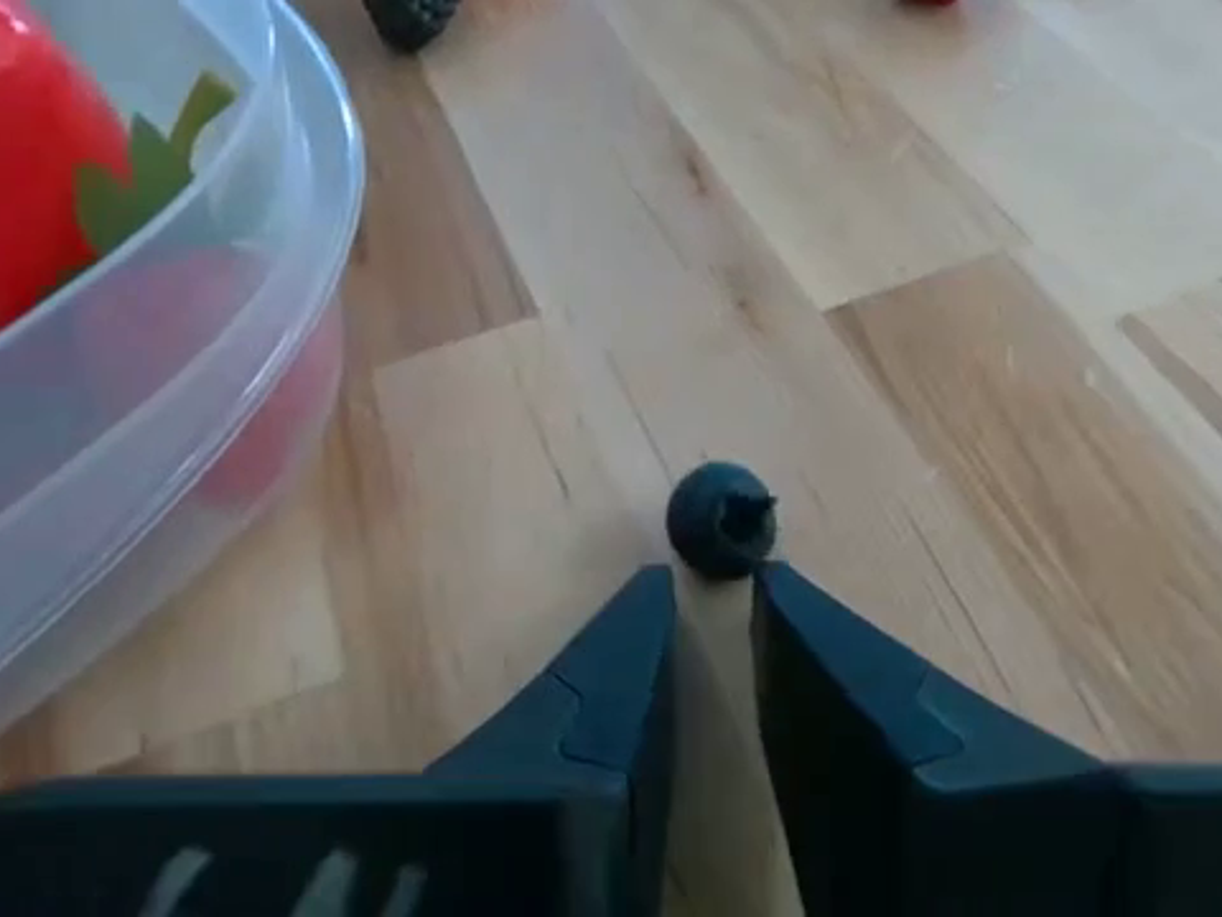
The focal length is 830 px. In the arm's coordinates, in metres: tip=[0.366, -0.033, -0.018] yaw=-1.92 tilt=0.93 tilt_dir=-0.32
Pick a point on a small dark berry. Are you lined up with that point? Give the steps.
Small dark berry: at (719, 510)
Spot straight below the gripper: (723, 607)
Error right in the image: about -0.001 m
Error up in the image: about 0.010 m
Image right, in the arm's axes = (cos(yaw), sin(yaw)) = (cos(-1.92), sin(-1.92)) = (-0.342, -0.940)
Image up, in the arm's axes = (-sin(yaw), cos(yaw)) = (0.940, -0.342)
Move = error right * image right + error up * image up = -0.001 * (-0.342, -0.940) + 0.010 * (0.940, -0.342) = (0.010, -0.002) m
Goal = tip + move = (0.366, -0.033) + (0.010, -0.002) = (0.376, -0.035) m
Distance to move = sqrt(0.010^2 + (-0.002)^2) = 0.010 m
Lined up (within 0.02 m)? 0.010 < 0.02, so yes
